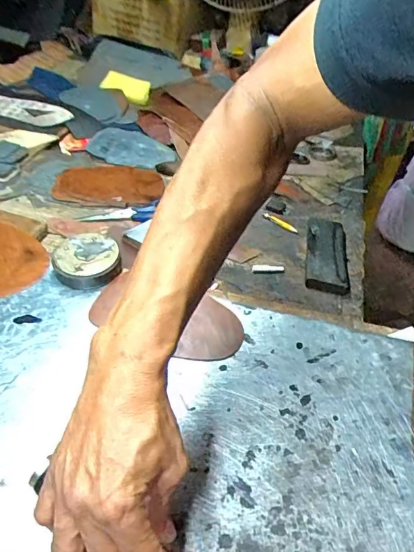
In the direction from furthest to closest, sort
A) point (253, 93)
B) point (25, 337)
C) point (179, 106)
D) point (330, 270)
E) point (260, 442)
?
point (179, 106) > point (330, 270) > point (25, 337) > point (260, 442) > point (253, 93)

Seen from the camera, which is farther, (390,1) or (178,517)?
(178,517)

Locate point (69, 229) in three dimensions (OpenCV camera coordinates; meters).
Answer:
(-0.193, -0.066, 0.618)

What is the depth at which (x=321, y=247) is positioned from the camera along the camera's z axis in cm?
60.9

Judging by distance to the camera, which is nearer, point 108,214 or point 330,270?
point 330,270

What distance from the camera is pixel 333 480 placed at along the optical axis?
1.161 ft

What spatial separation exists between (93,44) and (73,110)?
0.278 metres

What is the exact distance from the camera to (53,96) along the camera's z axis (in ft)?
3.111

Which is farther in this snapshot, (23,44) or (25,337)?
(23,44)

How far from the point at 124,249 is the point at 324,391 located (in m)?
0.323

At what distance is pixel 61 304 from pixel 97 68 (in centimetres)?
78.2

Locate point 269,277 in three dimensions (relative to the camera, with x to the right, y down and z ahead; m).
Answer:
(0.081, 0.001, 0.570)

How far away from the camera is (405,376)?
1.384ft

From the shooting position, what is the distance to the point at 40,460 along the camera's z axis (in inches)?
14.05

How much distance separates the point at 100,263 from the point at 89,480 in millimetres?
287

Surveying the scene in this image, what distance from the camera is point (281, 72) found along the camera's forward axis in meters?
0.308

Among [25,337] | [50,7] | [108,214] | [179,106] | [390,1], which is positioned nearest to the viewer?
[390,1]

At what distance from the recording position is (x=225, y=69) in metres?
1.009

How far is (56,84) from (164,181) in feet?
1.538

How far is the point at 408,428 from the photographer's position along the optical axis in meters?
0.385

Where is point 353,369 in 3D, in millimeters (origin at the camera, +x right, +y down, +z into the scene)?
(143, 91, 429)

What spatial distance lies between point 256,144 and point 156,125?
0.609 meters

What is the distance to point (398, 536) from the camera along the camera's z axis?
32.4 cm
